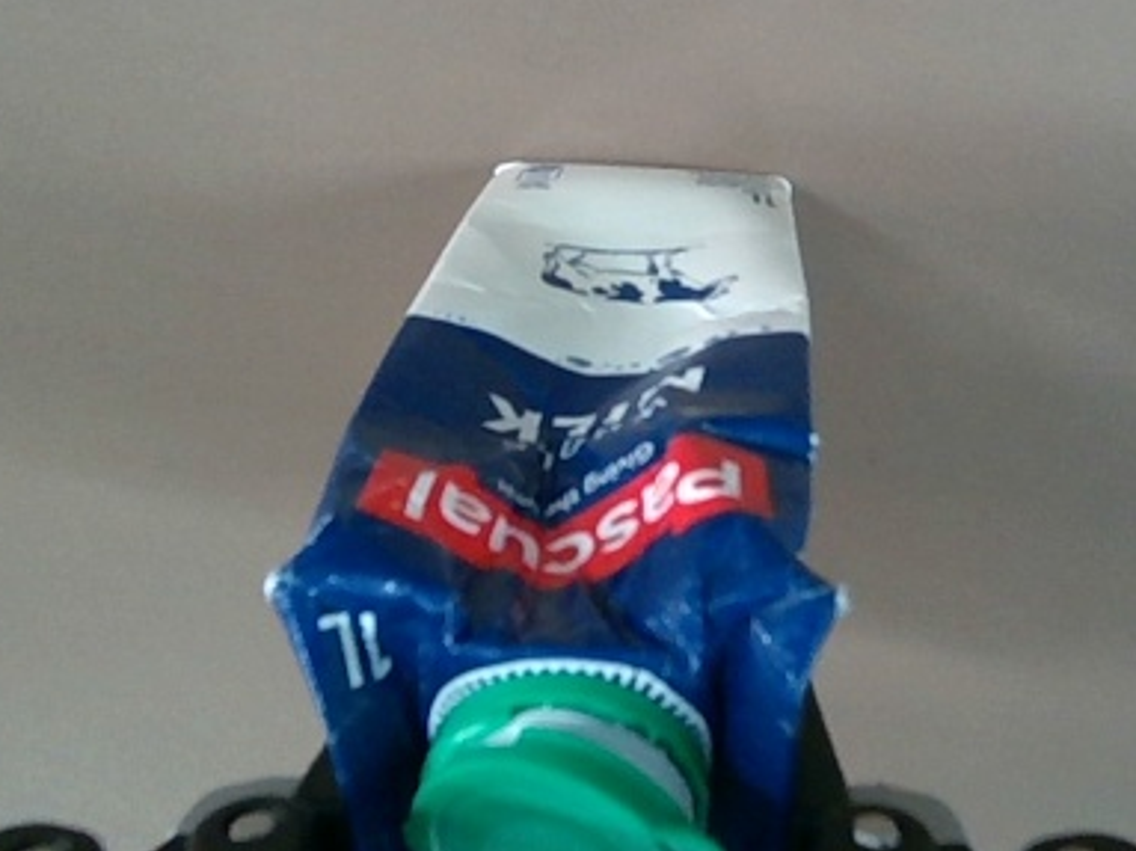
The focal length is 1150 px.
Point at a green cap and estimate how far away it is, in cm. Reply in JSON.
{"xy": [576, 825], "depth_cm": 11.1}
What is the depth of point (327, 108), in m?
0.286
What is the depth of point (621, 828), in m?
0.109
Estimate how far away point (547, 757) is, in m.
0.110
